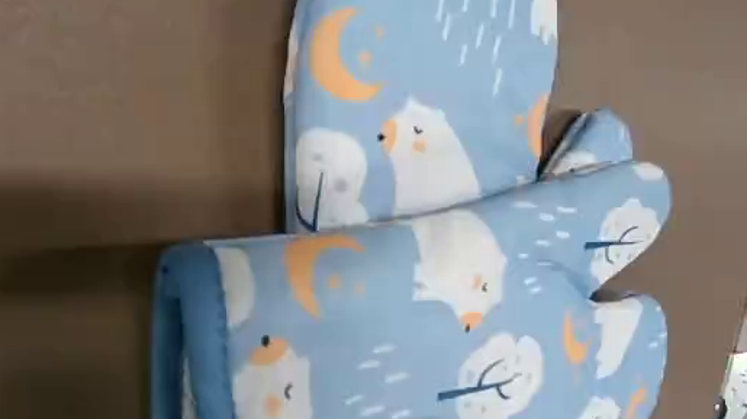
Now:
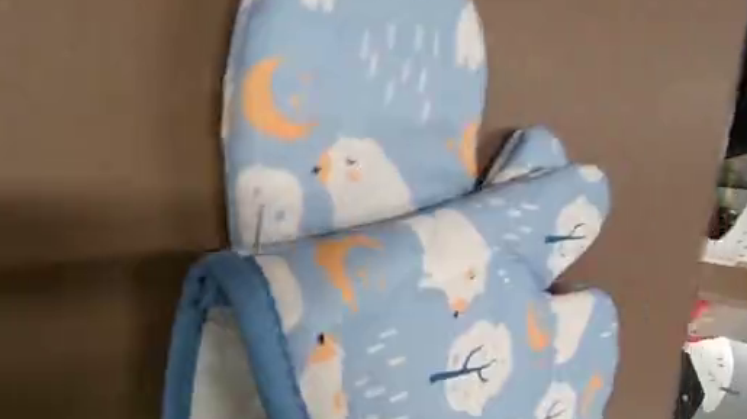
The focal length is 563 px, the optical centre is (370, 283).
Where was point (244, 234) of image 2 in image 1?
[302, 207]
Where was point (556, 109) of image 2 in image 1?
[623, 94]
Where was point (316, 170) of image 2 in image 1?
[381, 138]
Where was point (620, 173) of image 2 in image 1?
[683, 174]
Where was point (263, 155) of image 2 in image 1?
[327, 118]
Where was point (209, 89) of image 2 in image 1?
[270, 45]
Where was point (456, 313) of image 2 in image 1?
moved
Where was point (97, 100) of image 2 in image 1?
[152, 49]
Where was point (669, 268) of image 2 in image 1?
[724, 273]
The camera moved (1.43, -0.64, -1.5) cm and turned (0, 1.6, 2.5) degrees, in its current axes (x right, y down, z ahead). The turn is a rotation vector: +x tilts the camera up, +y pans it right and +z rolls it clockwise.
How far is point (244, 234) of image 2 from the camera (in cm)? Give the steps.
Same point in image 1: (302, 207)
Lens distortion: small
Without the rotation = (302, 207) rotated by (0, -1.6, -2.5) degrees = (283, 210)
Shift in x = 283 − 244 = 39 px
Pixels from centre = 283 − 370 = -87 px
Depth = (focal length × move right − pixels from centre × move ahead) / shift = (563 × 1.43 − (-87) × (-1.5)) / 39 = (805.09 − 130.5) / 39 = 674.59 / 39 = 17.3 cm
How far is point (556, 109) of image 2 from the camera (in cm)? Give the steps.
Same point in image 1: (623, 94)
Lens distortion: small
Without the rotation = (623, 94) rotated by (0, -1.6, -2.5) degrees = (596, 86)
Shift in x = 596 − 556 = 40 px
Pixels from centre = 596 − 370 = 226 px
Depth = (focal length × move right − pixels from centre × move ahead) / shift = (563 × 1.43 − 226 × (-1.5)) / 40 = (805.09 − (-339)) / 40 = 1144.09 / 40 = 28.6 cm
